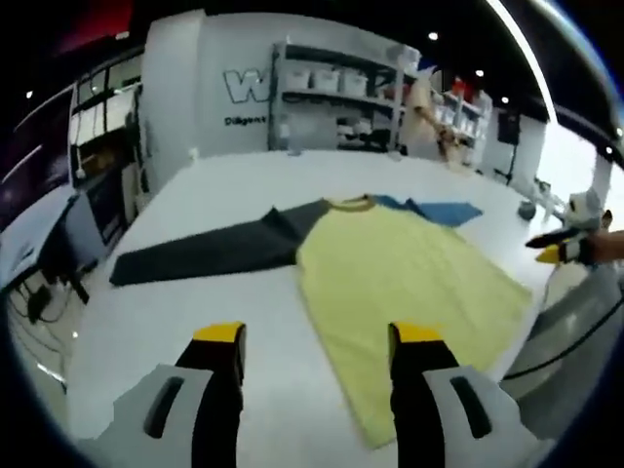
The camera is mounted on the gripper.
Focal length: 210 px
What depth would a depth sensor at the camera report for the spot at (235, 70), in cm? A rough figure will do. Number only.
184
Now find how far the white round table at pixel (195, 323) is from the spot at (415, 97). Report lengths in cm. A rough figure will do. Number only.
186
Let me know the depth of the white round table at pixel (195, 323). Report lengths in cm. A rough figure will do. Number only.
18
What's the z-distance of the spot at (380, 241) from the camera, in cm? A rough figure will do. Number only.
34
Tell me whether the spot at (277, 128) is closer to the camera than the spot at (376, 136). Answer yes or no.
Yes
